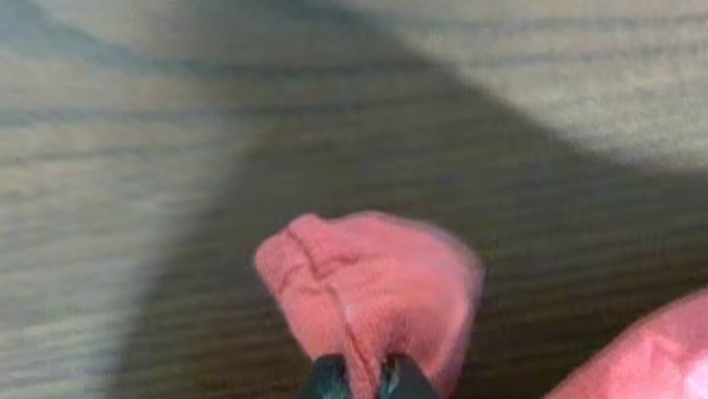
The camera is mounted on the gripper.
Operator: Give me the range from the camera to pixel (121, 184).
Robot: 0.248 m
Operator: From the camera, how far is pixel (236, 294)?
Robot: 0.248 m
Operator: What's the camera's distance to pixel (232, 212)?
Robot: 0.248 m
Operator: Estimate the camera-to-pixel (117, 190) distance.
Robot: 0.248 m
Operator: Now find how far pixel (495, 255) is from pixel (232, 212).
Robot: 0.094 m
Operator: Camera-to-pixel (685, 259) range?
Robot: 0.252 m
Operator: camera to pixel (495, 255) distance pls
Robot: 0.250 m
